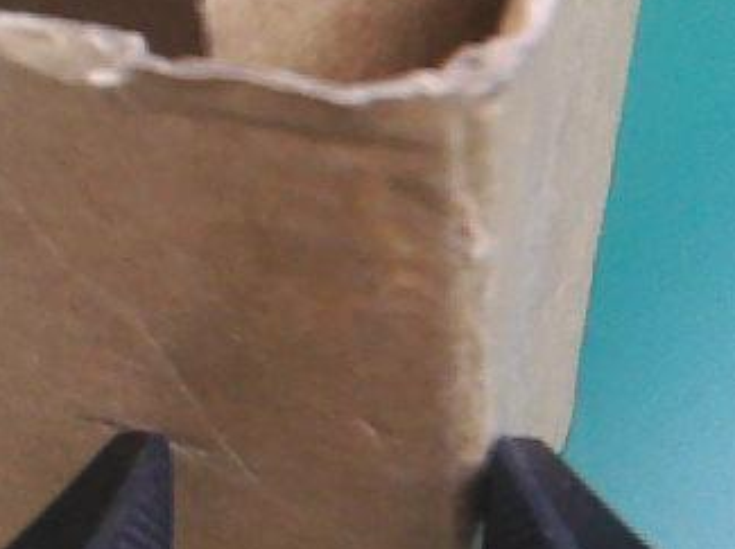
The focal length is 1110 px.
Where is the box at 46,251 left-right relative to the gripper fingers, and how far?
left: 1.1 inches
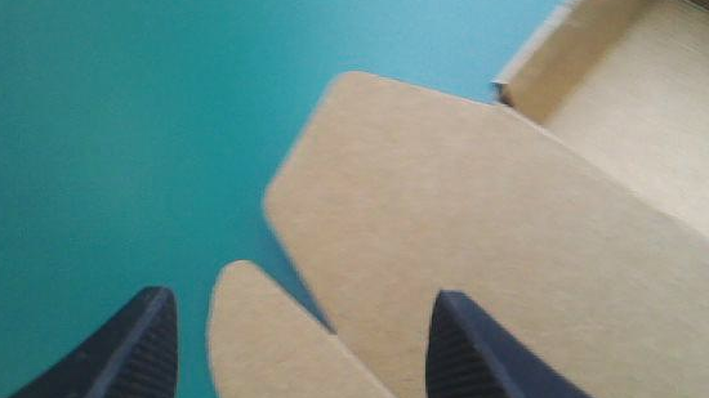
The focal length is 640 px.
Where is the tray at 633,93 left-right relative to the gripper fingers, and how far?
right: 8.8 inches
